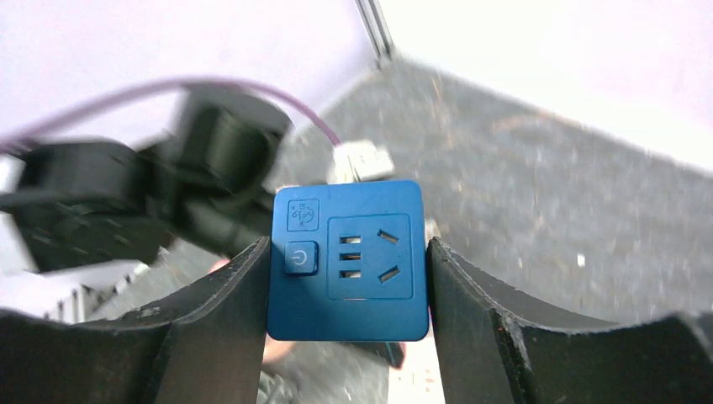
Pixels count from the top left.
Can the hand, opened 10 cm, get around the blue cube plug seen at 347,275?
Yes.

